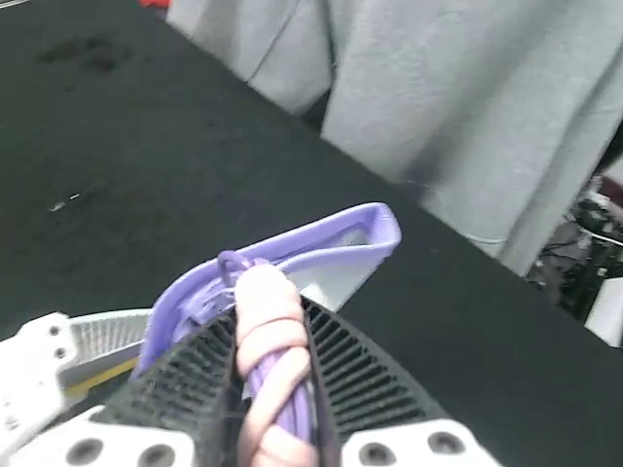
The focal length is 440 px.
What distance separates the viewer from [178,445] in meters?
0.072

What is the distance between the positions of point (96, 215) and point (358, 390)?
0.404m

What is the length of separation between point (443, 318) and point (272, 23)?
1.323 ft

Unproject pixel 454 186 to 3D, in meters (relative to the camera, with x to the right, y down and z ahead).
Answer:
(0.199, -0.058, 0.594)

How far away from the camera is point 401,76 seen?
20.52 inches

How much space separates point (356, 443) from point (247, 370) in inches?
1.45

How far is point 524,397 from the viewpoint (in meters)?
0.390

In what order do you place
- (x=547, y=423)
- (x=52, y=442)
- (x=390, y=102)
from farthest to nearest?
(x=390, y=102), (x=547, y=423), (x=52, y=442)

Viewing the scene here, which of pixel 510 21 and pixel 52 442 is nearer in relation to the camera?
pixel 52 442

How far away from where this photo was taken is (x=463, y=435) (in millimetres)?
77

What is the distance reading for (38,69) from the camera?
1.712ft

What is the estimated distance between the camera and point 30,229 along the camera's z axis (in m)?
0.413

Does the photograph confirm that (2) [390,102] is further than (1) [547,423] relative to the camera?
Yes

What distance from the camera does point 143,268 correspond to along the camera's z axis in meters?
0.407

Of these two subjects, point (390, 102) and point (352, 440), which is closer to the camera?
point (352, 440)

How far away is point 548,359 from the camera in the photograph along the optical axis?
411mm

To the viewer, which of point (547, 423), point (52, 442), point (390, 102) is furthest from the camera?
point (390, 102)

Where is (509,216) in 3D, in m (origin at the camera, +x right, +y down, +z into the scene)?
(0.255, -0.016, 0.554)

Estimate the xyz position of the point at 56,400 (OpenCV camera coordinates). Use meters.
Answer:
(-0.099, 0.068, 0.176)

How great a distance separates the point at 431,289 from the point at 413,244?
0.051 m

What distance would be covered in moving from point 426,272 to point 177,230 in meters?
0.250

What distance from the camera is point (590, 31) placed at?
17.09 inches

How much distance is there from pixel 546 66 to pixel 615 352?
297mm
